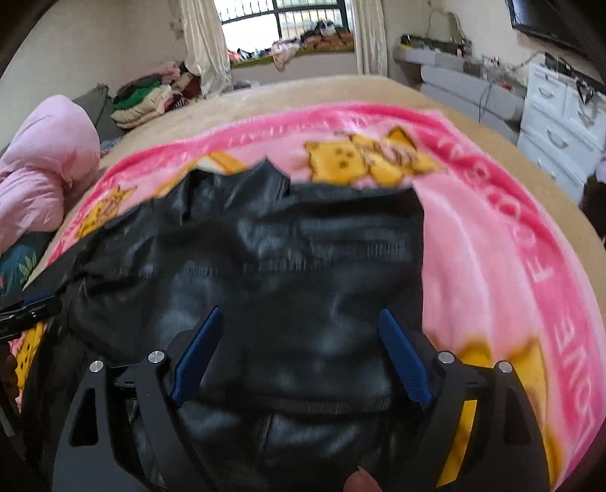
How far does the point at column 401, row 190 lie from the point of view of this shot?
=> about 17.8 cm
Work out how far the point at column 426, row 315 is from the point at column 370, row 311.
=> about 5.6 cm
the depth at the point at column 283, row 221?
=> about 18.5 cm
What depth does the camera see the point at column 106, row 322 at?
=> about 16.7 cm
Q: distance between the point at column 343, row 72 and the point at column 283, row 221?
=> about 269.9 cm
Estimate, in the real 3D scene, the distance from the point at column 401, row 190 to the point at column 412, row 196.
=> about 1.1 cm
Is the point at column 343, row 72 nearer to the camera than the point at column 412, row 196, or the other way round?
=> the point at column 412, row 196
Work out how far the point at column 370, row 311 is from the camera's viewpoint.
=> about 13.9 cm
